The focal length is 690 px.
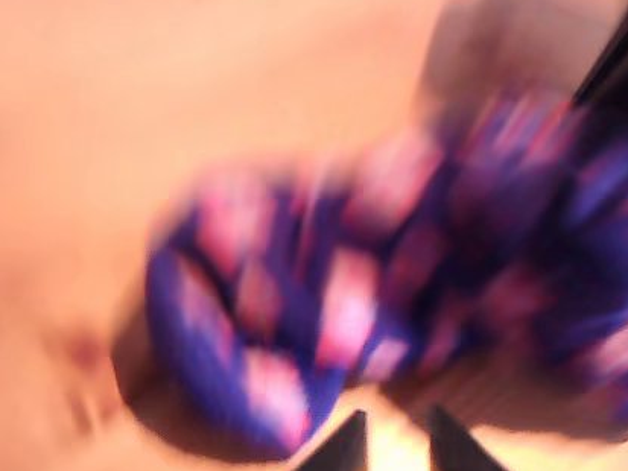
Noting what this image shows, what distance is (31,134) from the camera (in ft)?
0.79

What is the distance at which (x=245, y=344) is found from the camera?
0.600 feet

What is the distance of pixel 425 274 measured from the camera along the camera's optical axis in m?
0.18

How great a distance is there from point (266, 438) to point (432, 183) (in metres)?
0.08

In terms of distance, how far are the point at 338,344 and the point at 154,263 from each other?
5.3 centimetres

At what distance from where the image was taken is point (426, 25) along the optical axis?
0.30 metres

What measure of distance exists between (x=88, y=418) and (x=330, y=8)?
19.5 centimetres

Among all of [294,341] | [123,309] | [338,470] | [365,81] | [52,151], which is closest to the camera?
[338,470]

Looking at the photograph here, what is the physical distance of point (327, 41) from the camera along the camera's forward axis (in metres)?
0.29

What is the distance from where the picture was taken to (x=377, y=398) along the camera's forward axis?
0.20m

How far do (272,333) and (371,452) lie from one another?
0.04 m

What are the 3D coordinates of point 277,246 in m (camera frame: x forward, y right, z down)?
(0.186, -0.010, 0.003)

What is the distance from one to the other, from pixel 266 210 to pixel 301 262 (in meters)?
0.02

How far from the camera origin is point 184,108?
25.7 centimetres

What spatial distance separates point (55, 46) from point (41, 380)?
5.17 inches

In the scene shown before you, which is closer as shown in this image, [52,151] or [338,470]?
[338,470]

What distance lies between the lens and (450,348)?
0.633 feet

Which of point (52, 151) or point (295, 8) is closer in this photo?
point (52, 151)

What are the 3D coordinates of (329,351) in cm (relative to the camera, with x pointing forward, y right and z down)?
(18.0, 0.4, 3.1)

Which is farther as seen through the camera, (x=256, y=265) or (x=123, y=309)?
(x=123, y=309)

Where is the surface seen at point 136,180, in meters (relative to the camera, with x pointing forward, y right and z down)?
(0.236, -0.058, -0.018)

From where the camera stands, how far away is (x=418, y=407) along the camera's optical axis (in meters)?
0.20

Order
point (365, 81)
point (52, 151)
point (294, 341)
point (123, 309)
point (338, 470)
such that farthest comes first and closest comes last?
point (365, 81) → point (52, 151) → point (123, 309) → point (294, 341) → point (338, 470)
